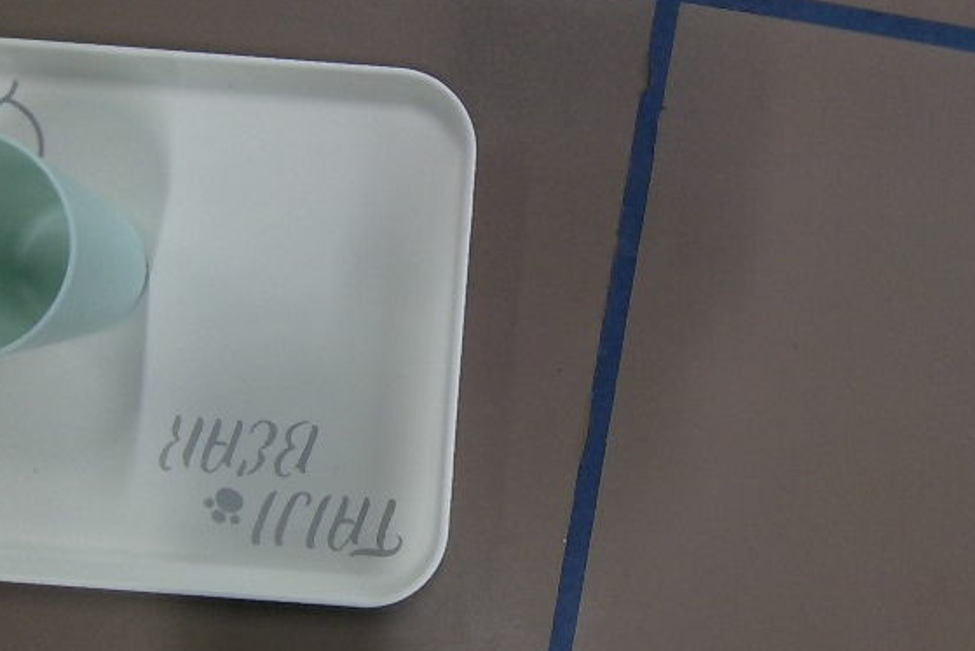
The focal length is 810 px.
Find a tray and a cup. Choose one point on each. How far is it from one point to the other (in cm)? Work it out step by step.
Tray: at (243, 442), depth ≈ 34.5 cm
Cup: at (42, 264), depth ≈ 34.1 cm
Gap in the image plane ≈ 11.3 cm
Depth gap = 34.5 - 34.1 = 0.4 cm
Distance = √(gap in the image plane² + depth gap²) = √(11.3² + 0.4²) = 11.3 cm
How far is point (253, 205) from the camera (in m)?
0.34
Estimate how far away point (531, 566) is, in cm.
35.0
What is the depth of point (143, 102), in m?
0.34
